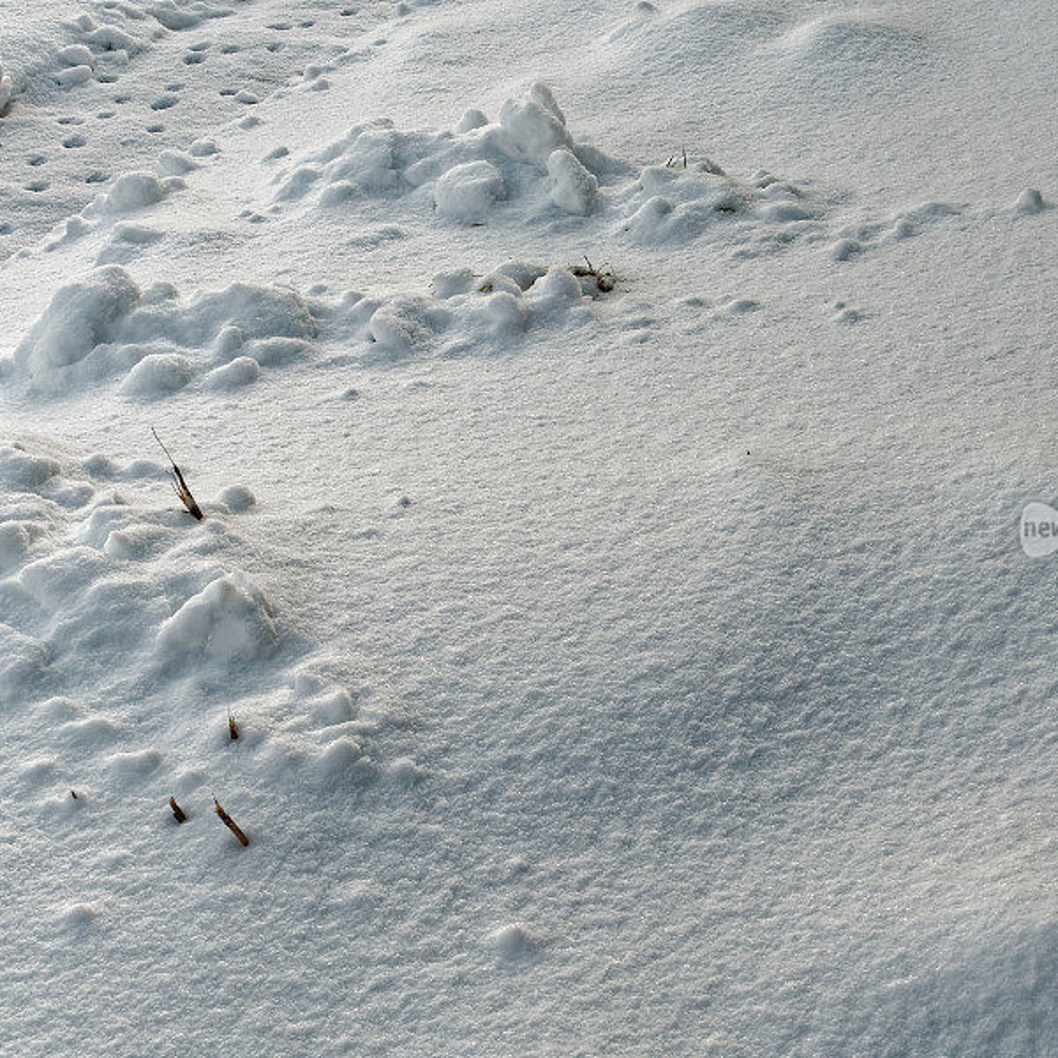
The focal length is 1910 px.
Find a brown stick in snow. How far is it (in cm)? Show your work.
Location: (180, 484)
Opposite edges: (152, 427), (198, 521)
Apparent span = √((198 − 152)² + (521 − 427)²) = 105 px
Real span ≈ 17.5 cm
Depth = focal length × real span ÷ apparent span = 1910 × 17.5 ÷ 105 = 318.3 cm
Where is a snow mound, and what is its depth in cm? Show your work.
Location: (533, 180)
Opposite edges: (284, 170), (813, 207)
Apparent span = √((813 − 284)² + (207 − 170)²) = 530 px
Real span ≈ 116.6 cm
Depth = focal length × real span ÷ apparent span = 1910 × 116.6 ÷ 530 = 420.2 cm
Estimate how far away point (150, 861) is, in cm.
268.5
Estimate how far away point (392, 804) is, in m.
2.73
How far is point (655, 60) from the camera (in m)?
4.91
